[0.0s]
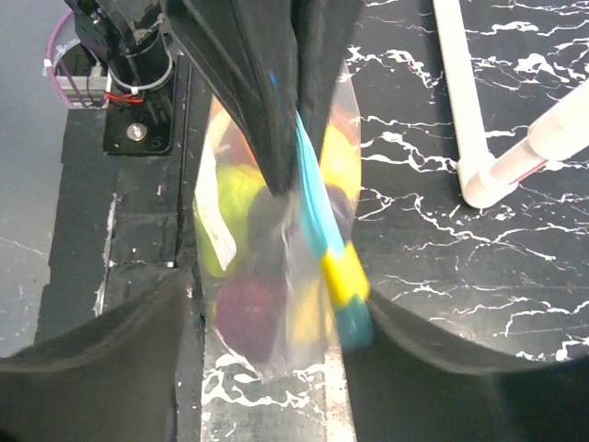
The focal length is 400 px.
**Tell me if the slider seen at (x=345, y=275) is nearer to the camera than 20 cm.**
Yes

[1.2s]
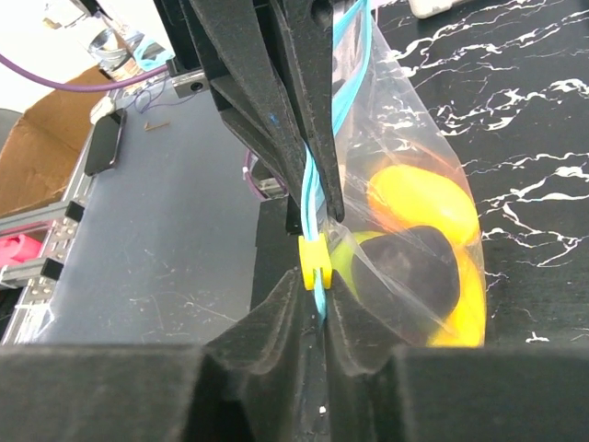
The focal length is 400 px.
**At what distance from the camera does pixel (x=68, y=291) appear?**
63.6 cm

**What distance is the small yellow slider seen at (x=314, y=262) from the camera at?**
13.3 cm

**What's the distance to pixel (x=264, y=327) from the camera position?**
8.9 cm

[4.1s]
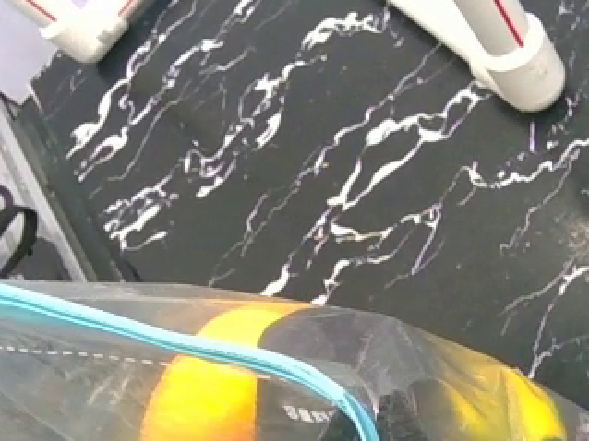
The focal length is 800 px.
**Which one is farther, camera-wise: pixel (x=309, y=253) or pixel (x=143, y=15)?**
Pixel (x=143, y=15)

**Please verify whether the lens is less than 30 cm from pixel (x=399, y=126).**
No

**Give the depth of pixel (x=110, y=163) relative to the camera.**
62.5 cm

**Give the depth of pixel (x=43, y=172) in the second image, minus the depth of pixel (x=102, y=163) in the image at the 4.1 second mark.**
55.6 cm

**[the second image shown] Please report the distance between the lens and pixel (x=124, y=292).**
57.3 cm

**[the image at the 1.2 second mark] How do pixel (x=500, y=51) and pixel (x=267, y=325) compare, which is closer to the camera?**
Pixel (x=267, y=325)

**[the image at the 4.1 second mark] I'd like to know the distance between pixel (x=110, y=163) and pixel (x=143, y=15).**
14.0 cm

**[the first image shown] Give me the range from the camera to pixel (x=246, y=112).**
14.2 cm

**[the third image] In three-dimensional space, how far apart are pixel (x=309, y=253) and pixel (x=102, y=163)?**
23.0 cm

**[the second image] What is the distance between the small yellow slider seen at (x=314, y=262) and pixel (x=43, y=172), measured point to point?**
129.4 cm

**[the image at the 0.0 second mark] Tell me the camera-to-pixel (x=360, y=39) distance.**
46.3 cm

